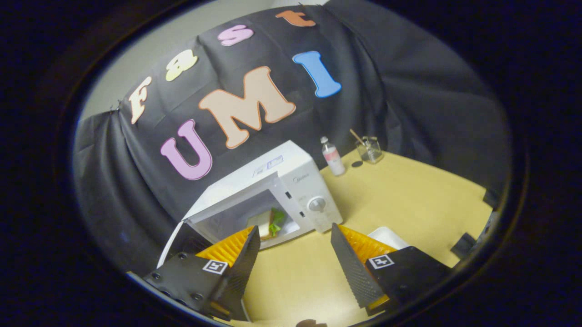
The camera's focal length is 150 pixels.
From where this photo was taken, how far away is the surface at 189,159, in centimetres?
Roughly 61.2 cm
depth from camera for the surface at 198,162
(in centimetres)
Roughly 62.8 cm
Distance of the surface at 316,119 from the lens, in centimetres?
Roughly 67.1 cm
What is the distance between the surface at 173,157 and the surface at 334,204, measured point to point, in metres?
Roughly 0.778 m
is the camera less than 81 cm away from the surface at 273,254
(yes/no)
Yes
